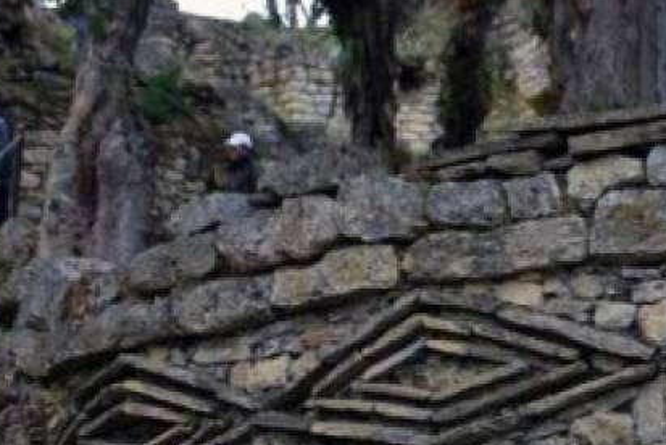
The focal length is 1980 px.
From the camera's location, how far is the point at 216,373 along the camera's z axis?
7.90 m

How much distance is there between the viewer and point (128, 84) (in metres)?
11.3

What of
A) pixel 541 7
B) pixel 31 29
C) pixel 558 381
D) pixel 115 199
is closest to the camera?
pixel 558 381

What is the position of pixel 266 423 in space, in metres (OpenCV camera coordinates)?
(-0.25, 0.76, 7.57)

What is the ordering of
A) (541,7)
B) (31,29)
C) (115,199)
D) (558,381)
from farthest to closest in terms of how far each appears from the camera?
(31,29), (541,7), (115,199), (558,381)

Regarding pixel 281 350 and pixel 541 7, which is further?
pixel 541 7

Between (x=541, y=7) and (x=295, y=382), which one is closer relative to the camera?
(x=295, y=382)

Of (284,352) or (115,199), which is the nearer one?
(284,352)

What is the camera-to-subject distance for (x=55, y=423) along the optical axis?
860cm

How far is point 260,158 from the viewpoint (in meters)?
19.1

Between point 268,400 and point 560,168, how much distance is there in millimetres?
1437

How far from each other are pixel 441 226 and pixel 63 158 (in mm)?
4042

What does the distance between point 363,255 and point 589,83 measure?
187 inches

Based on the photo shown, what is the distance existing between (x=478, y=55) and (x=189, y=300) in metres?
7.85

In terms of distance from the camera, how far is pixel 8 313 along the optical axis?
10.5 meters

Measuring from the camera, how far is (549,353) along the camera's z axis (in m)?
6.96

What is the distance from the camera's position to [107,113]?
36.2 ft

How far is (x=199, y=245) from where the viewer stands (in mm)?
8056

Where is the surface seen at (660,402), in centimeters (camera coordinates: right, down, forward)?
(113, 62, 677)

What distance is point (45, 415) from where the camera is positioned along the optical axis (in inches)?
344

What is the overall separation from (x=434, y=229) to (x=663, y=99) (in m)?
2.33

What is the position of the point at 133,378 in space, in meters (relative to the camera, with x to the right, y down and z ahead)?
(-0.81, 0.63, 8.17)

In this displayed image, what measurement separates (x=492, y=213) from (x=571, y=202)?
32 centimetres
